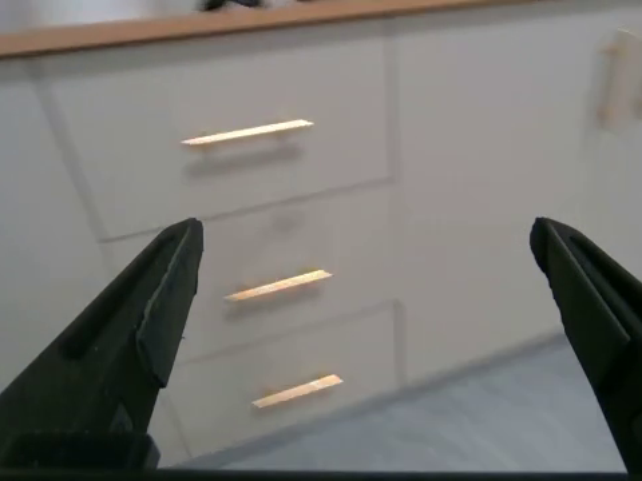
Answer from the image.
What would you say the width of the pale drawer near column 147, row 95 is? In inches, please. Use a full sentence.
The pale drawer near column 147, row 95 is approximately 7.8 inches in width.
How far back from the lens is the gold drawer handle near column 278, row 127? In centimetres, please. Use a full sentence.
Seen from the camera, the gold drawer handle near column 278, row 127 lies at a depth of 52.0 centimetres.
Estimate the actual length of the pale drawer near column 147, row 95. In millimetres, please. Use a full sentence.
The maximum extent of the pale drawer near column 147, row 95 is roughly 360 millimetres.
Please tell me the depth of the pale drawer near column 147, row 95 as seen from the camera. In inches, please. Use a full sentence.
The z-distance from the camera to the pale drawer near column 147, row 95 is 18.0 inches.
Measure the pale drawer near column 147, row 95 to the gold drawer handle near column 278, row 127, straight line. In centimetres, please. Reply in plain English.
Straight-line distance, the pale drawer near column 147, row 95 to the gold drawer handle near column 278, row 127: 14.5 centimetres.
